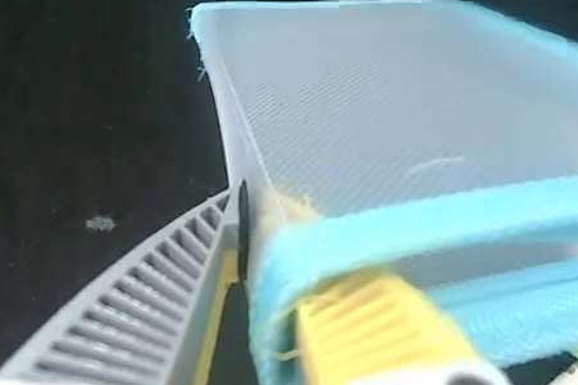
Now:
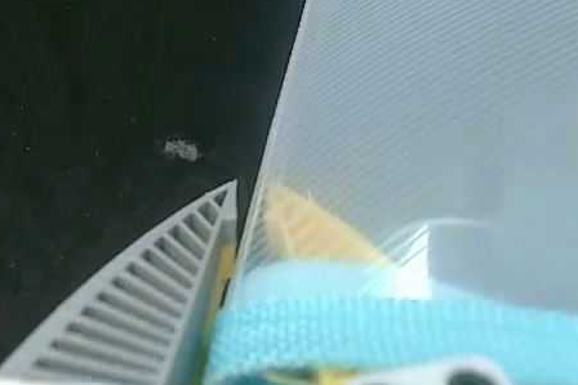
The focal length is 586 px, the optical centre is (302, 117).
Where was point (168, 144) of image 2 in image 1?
[88, 222]
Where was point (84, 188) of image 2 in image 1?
[26, 274]
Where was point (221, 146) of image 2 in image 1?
[131, 210]
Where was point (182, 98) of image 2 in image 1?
[91, 181]
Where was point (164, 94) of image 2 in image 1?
[76, 181]
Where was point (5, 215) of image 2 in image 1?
out of view
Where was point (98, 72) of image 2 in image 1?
[19, 178]
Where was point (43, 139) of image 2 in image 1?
out of view
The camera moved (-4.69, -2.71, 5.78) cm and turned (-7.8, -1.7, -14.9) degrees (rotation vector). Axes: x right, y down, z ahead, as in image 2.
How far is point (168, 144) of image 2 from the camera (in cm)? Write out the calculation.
In image 1: (88, 222)
Lens distortion: small
With the camera's turn undone = (88, 222) rotated by (7.8, 1.7, 14.9) degrees = (100, 86)
Disparity in x = 100 - 168 = -68 px
Pixels from centre = 100 - 302 = -202 px
Depth = (focal length * move right - pixels from centre * move ahead) / disparity = (586 * (-4.69) - (-202) * 5.78) / (-68) = (-2748.34 - (-1167.56)) / (-68) = -1580.78 / (-68) = 23.2 cm
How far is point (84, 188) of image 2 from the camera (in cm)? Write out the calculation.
In image 1: (26, 274)
Lens distortion: small
With the camera's turn undone = (26, 274) rotated by (7.8, 1.7, 14.9) degrees = (32, 120)
Disparity in y = 120 - 188 = -68 px
Pixels from centre = 120 - 117 = 3 px
Depth = (focal length * move down - pixels from centre * move ahead) / disparity = (586 * (-2.71) - 3 * 5.78) / (-68) = (-1588.06 - 17.34) / (-68) = -1605.4 / (-68) = 23.6 cm
